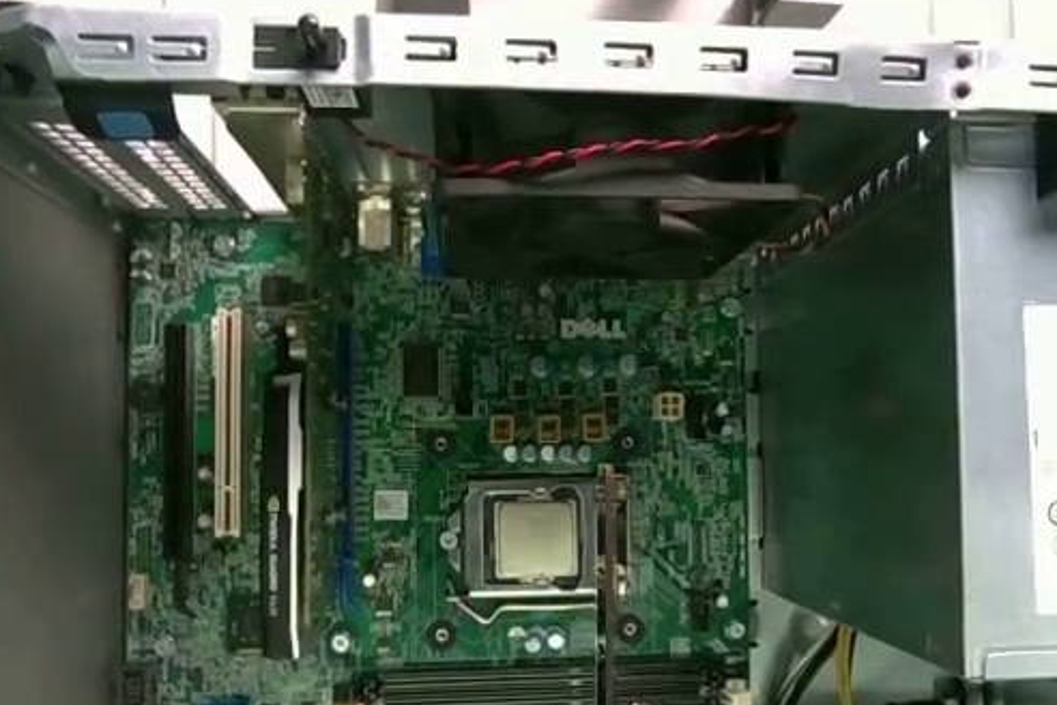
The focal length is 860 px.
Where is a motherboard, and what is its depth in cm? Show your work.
Location: (398, 465)
Opposite edges: (129, 515), (751, 533)
Span in the image = √((751 − 129)² + (533 − 515)²) = 622 px
Real span ≈ 24.6 cm
Depth = focal length × real span / span in the image = 860 × 24.6 / 622 = 34.0 cm
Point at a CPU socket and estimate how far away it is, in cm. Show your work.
Location: (523, 529)
Opposite edges: (454, 539), (596, 539)
Span in the image = 596 − 454 = 142 px
Real span ≈ 5.6 cm
Depth = focal length × real span / span in the image = 860 × 5.6 / 142 = 33.9 cm
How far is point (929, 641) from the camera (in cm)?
22.7
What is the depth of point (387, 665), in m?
0.333
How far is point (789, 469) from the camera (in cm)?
32.8
